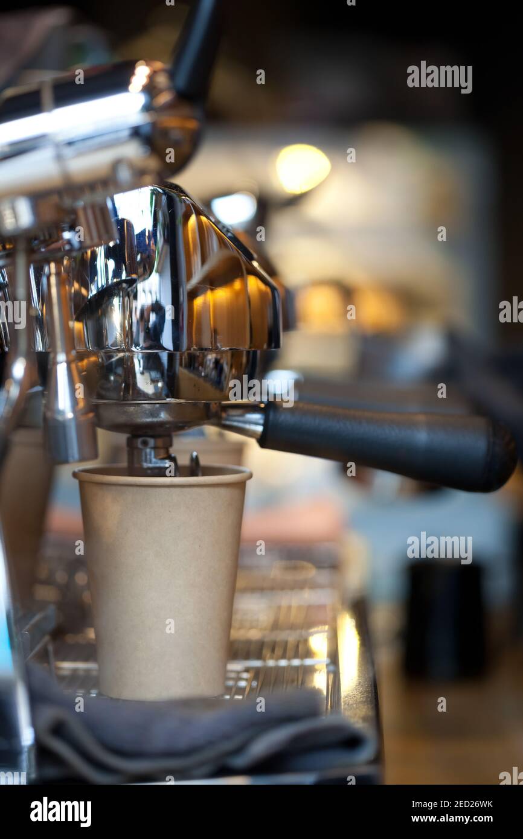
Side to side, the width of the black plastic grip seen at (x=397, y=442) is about 0.028 m.
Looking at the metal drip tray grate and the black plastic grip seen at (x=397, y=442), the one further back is the metal drip tray grate.
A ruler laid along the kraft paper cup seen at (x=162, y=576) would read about 0.109 m.
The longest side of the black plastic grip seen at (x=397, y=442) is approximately 0.129 m.
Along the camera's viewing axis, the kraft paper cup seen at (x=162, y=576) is 0.635 m out.
